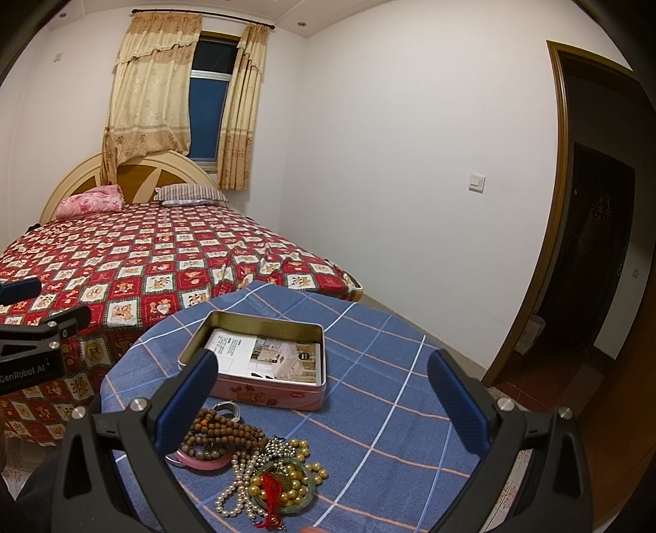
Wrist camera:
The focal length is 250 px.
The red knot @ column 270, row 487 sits seven inches from the camera.
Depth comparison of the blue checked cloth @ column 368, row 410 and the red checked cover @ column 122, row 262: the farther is the red checked cover.
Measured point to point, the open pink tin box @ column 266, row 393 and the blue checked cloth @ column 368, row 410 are six inches apart.
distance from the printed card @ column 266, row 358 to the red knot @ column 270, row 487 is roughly nine inches
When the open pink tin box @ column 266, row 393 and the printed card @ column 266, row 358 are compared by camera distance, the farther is the printed card.
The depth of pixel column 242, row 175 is eighty-eight inches.
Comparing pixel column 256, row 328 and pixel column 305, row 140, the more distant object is pixel column 305, row 140.
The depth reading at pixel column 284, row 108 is eighty-nine inches.
